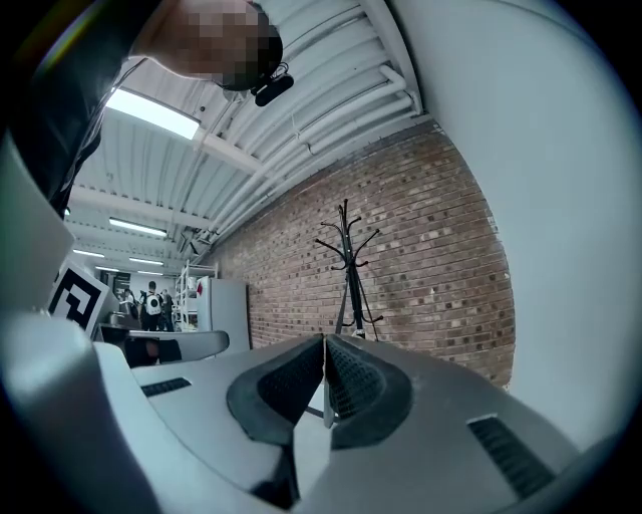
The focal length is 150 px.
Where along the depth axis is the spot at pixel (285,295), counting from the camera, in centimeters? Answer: 157.6cm
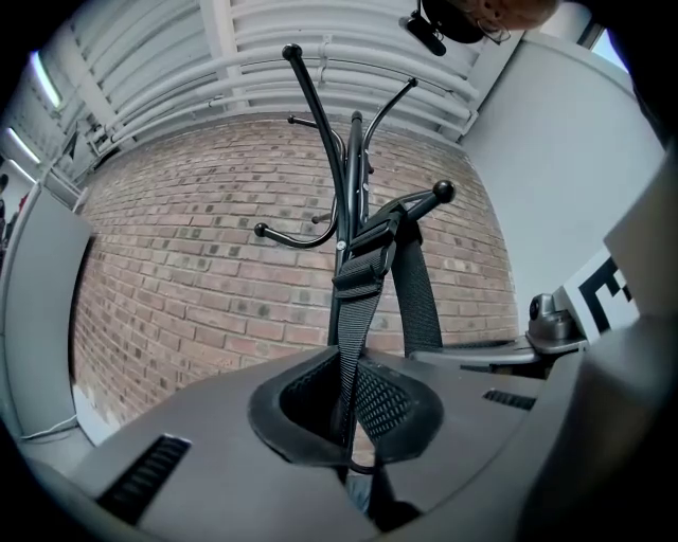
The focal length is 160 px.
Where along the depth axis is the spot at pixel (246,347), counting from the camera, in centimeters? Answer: 41.3cm
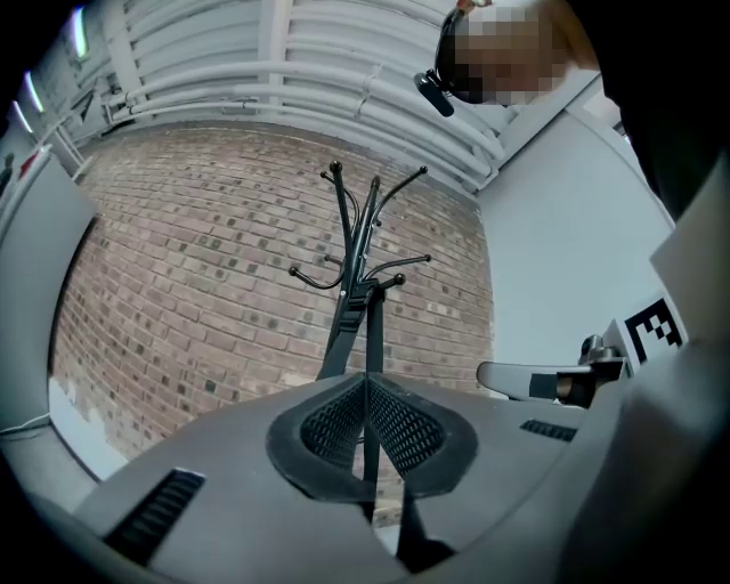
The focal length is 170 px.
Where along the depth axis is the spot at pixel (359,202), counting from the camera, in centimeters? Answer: 85.3cm
